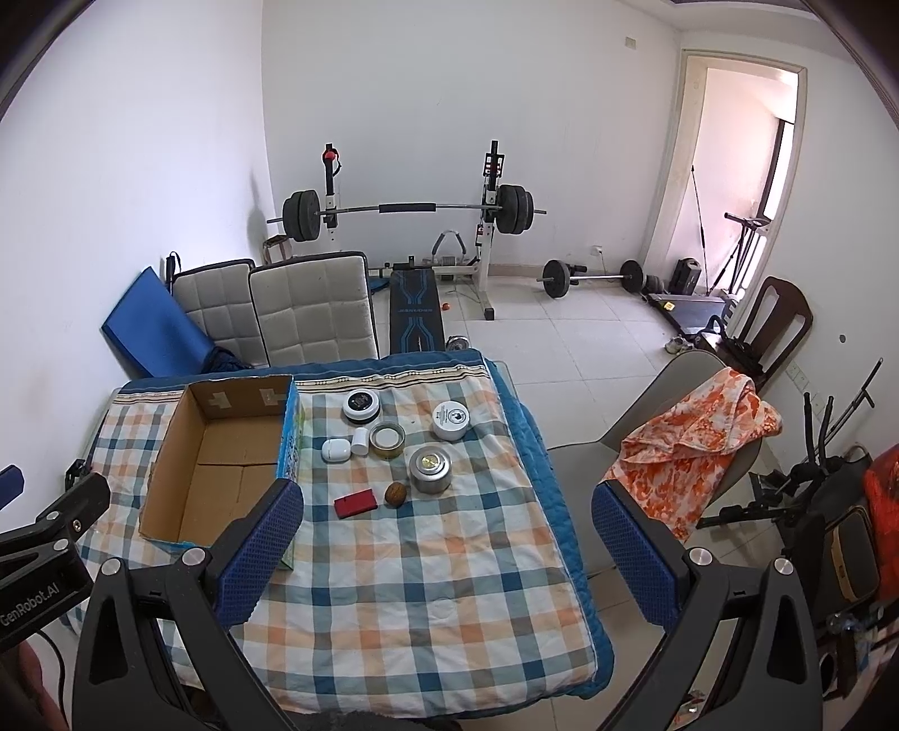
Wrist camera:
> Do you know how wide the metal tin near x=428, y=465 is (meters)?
0.069
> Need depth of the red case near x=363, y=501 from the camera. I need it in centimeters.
55.6
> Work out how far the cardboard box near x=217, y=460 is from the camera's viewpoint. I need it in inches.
23.0
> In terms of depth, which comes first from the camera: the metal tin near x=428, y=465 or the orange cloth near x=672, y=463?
metal tin
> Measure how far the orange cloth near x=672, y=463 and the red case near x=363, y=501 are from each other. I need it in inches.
32.0
